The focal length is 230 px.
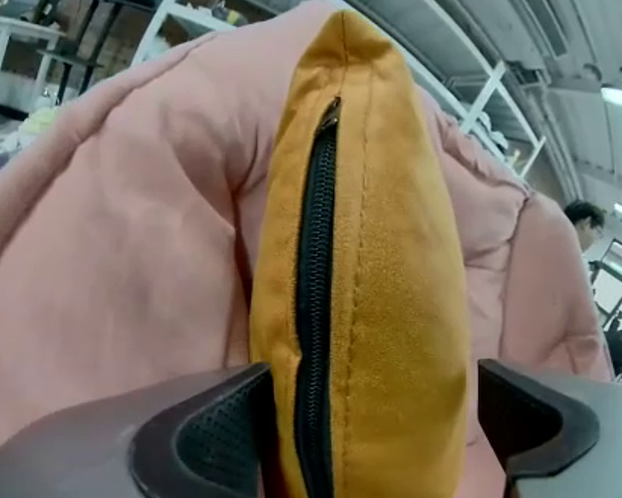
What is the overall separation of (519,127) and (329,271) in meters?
2.56

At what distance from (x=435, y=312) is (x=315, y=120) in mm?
85

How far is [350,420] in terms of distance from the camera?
6.7cm

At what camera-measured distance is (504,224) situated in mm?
306

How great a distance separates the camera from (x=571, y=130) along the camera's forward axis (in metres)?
1.67

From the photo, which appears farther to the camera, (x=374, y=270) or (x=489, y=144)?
(x=489, y=144)

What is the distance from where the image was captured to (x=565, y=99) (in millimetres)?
1359

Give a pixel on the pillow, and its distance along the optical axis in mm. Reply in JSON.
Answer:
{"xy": [370, 320], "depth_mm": 70}

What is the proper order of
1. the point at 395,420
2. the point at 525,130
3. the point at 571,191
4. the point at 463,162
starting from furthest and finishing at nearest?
the point at 571,191
the point at 525,130
the point at 463,162
the point at 395,420

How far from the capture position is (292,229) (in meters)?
0.08

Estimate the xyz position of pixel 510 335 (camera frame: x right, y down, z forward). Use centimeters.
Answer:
(33.3, 15.3, 27.9)

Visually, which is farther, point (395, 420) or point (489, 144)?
point (489, 144)

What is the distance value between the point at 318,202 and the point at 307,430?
0.275ft

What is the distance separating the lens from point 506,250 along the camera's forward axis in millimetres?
323

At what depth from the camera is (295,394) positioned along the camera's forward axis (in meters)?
0.07

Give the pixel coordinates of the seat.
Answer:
(83, 276)

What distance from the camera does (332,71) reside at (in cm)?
9.0

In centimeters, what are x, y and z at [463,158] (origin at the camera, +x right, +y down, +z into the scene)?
(21.6, -13.8, 27.1)

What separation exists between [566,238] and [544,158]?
3.85m
